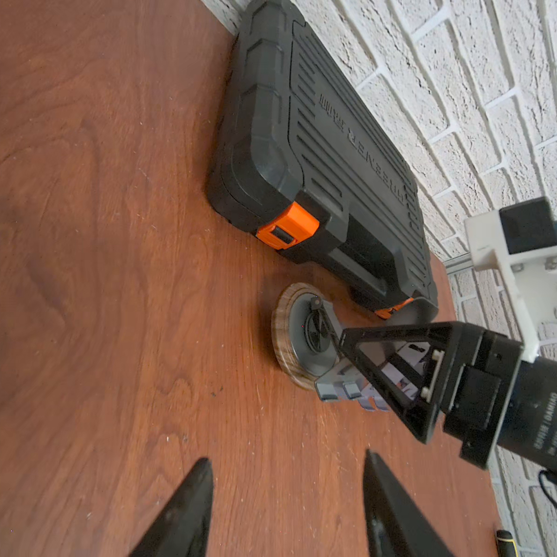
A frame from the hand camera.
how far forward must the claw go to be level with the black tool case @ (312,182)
Close to 22.8 centimetres.

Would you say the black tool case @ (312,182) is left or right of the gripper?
The answer is right.

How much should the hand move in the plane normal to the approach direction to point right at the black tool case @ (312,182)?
Move the gripper 1.9 centimetres right and 4.0 centimetres up.

